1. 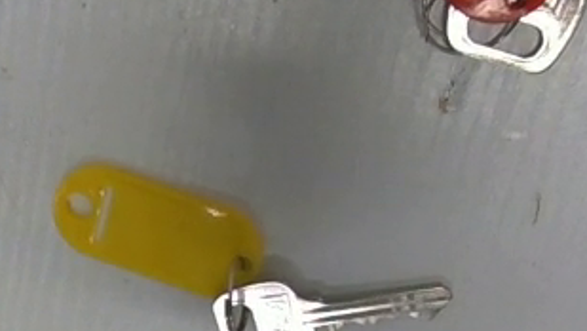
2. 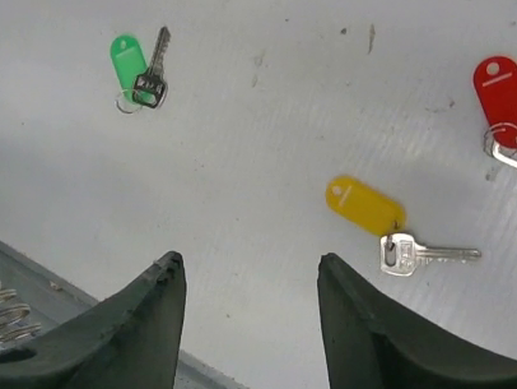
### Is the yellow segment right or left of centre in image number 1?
Left.

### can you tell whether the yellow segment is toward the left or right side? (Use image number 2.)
Right.

